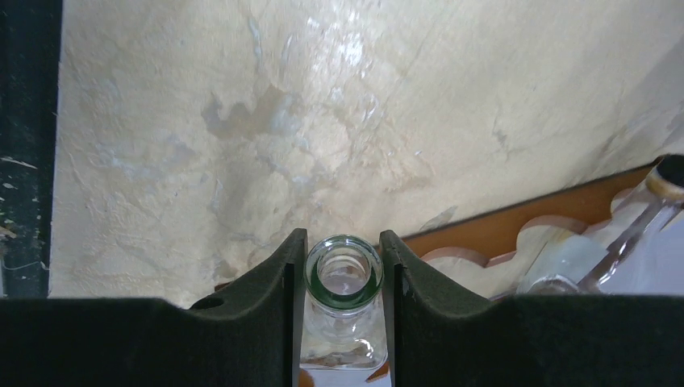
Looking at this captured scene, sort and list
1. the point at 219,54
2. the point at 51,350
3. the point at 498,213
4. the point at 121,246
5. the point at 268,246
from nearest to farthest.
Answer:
the point at 51,350
the point at 219,54
the point at 121,246
the point at 268,246
the point at 498,213

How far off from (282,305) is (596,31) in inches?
8.92

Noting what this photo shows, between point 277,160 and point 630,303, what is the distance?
0.559ft

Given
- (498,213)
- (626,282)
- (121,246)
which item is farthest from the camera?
(626,282)

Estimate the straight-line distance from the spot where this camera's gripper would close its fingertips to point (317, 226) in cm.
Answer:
9.2

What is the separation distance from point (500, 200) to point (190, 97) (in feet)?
0.809

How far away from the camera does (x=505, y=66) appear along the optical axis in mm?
193

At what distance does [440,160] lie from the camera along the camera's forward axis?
0.759 feet

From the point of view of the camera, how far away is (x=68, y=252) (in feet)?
0.611

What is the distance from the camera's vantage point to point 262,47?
5.70 inches

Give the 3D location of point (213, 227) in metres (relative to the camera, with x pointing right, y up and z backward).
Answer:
(-0.081, -0.017, -0.208)

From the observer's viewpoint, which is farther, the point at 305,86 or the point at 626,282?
the point at 626,282

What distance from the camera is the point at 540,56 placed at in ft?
0.645

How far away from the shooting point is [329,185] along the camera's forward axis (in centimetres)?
21.5

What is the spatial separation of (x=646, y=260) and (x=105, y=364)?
411mm

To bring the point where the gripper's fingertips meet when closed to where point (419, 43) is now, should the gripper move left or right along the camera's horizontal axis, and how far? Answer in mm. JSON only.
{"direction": "right", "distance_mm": 36}

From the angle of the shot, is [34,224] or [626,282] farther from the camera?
[626,282]

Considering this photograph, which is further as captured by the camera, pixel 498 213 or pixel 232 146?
pixel 498 213

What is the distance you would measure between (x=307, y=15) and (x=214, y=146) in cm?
7.4

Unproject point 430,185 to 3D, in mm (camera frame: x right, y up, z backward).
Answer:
(58, 10, -248)

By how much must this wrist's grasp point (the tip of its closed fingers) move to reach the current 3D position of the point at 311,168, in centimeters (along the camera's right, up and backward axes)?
(-1.9, 3.3, -5.1)

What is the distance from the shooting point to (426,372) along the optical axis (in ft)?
0.224

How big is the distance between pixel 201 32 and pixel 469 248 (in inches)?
9.03

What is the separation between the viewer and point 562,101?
9.05 inches

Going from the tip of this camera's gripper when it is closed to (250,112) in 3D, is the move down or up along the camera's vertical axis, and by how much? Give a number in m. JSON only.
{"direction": "up", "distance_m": 0.056}

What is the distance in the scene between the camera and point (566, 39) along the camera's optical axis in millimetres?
193

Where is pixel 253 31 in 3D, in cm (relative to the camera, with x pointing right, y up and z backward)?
(-3.8, 6.7, -13.9)
